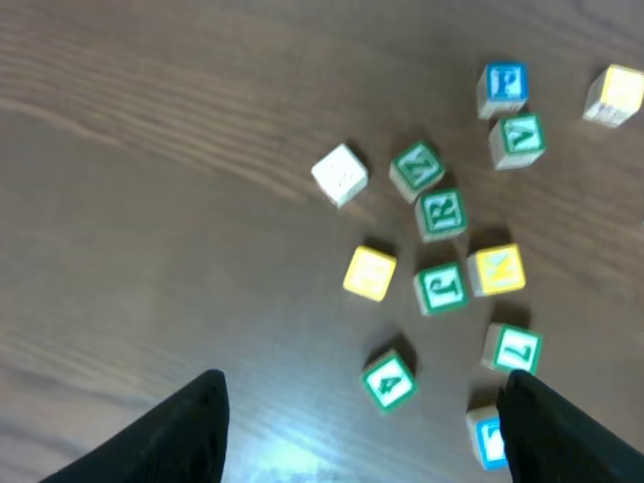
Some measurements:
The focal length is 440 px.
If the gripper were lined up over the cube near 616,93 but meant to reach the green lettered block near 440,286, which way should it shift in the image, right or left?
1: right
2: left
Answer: 2
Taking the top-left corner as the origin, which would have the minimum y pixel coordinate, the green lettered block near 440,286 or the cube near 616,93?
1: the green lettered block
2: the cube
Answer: 2
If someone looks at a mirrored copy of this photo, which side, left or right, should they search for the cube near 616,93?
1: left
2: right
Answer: 1
